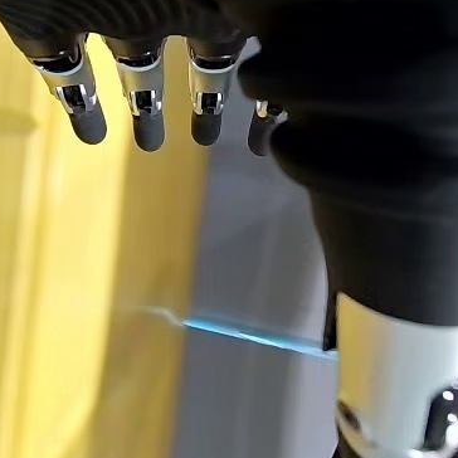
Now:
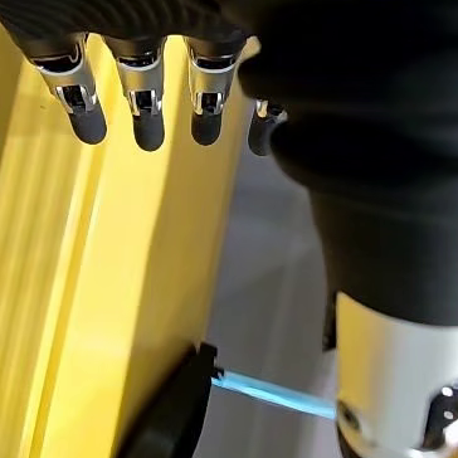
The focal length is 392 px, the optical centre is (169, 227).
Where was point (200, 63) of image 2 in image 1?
on the gripper
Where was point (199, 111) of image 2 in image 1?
on the gripper
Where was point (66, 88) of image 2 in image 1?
on the gripper
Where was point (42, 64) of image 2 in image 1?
on the gripper
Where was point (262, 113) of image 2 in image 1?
on the gripper
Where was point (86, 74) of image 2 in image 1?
on the gripper
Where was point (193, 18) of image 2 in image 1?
on the gripper
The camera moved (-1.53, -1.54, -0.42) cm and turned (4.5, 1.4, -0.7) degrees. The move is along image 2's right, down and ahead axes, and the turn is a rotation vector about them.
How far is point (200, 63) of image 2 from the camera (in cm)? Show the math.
Match in image 1: it moves with the camera, so can't triangulate
Estimated depth ~ 13.8 cm
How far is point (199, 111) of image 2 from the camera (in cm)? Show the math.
Match in image 1: it moves with the camera, so can't triangulate
Estimated depth ~ 16.2 cm
